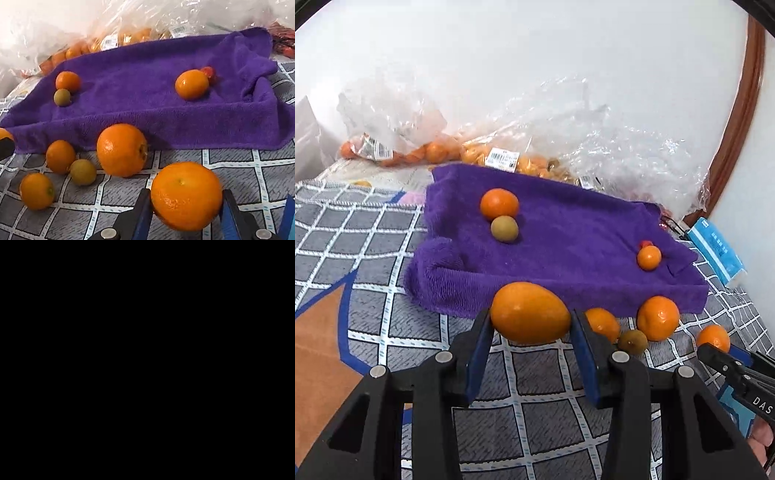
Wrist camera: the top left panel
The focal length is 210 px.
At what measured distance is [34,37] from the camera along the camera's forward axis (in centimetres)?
39.0

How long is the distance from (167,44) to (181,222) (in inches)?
11.60

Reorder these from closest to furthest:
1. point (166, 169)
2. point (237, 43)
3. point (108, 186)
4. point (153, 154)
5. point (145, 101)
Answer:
point (166, 169), point (108, 186), point (153, 154), point (145, 101), point (237, 43)

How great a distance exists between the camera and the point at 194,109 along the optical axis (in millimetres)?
158

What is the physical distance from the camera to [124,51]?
0.350 metres

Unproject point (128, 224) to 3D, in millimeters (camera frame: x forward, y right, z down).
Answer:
(80, -9, 44)

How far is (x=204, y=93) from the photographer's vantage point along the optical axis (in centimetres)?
21.6

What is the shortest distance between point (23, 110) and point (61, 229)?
210 mm

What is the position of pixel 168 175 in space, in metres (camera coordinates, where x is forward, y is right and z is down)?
(0.106, 0.011, 0.029)

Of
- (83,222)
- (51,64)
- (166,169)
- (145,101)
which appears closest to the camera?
(166,169)

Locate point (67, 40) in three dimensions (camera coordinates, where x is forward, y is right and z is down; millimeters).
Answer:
(470, -209, -202)

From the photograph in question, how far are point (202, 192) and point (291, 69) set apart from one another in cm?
25.3

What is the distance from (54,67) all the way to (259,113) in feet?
1.608

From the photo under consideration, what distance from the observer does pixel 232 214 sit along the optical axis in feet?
0.257

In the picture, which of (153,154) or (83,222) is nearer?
(83,222)

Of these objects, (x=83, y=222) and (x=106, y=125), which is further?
(x=106, y=125)

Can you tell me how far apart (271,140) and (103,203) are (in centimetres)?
14.5

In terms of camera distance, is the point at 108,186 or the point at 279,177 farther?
the point at 108,186

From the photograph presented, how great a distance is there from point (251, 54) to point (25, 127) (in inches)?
11.03

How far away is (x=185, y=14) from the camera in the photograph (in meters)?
0.345

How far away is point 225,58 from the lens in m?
0.264

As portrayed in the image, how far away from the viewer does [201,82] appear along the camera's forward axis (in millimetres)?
210

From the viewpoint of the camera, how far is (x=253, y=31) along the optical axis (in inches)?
11.47
